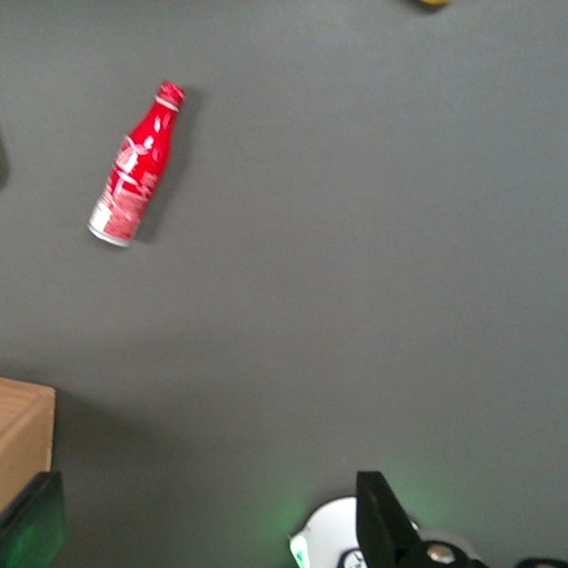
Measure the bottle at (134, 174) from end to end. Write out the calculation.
Actual size ≈ 18.6 cm
Endpoints: (106, 241), (173, 84)
Size in the image = √((173 - 106)² + (241 - 84)²) = 171 px
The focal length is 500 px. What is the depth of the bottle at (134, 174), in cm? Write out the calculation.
Depth = focal length × actual size / size in the image = 500 × 18.6 / 171 = 54.4 cm
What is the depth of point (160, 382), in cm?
67.1
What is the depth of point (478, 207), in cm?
58.6
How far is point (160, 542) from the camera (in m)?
0.749
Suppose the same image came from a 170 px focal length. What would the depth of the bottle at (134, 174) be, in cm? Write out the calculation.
Depth = focal length × actual size / size in the image = 170 × 18.6 / 171 = 18.5 cm
